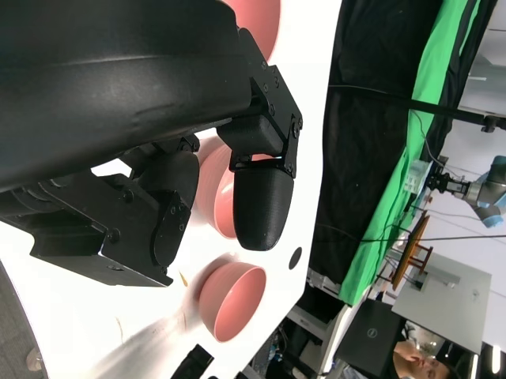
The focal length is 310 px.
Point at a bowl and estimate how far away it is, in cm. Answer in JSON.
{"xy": [239, 296], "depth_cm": 50.9}
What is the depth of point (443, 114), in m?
0.76
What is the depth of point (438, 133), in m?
1.12
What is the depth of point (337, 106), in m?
0.93
